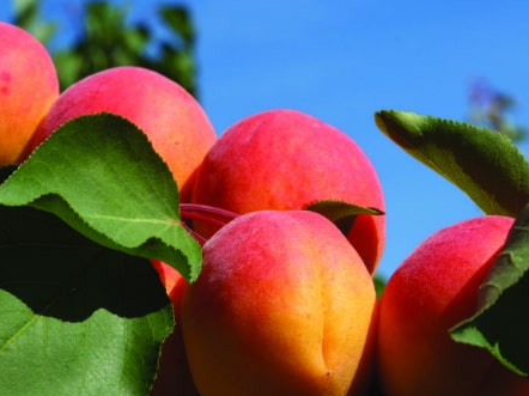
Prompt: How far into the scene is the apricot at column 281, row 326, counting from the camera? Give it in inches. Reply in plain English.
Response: The apricot at column 281, row 326 appears at a camera distance of 12.9 in.

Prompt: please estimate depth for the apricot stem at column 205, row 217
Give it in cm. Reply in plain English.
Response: The z-distance from the camera to the apricot stem at column 205, row 217 is 38.2 cm.

